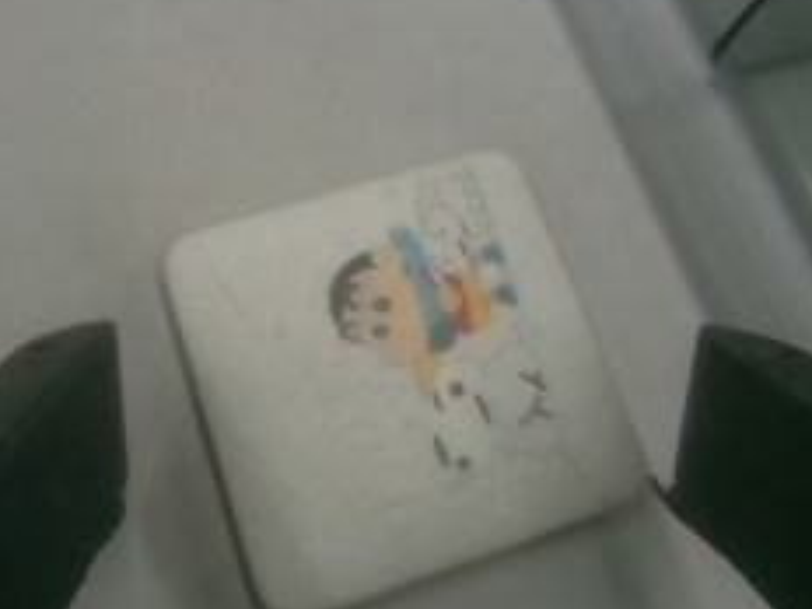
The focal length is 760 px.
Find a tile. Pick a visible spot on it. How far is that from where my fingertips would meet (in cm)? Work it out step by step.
Where the fingertips would meet: pixel (394, 355), depth ≈ 11.2 cm
Tile: pixel (400, 376), depth ≈ 11.1 cm
Forward = object depth − fingertip depth = 11.1 − 11.2 = -0.1 cm
Right of the fingertips ≈ 0.1 cm
Down from the fingertips ≈ 0.3 cm
Distance = √(forward² + right² + down²) = √((-0.1)² + 0.1² + 0.3²) = 0.3 cm
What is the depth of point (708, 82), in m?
0.132
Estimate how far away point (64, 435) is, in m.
0.075
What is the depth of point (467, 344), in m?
0.112
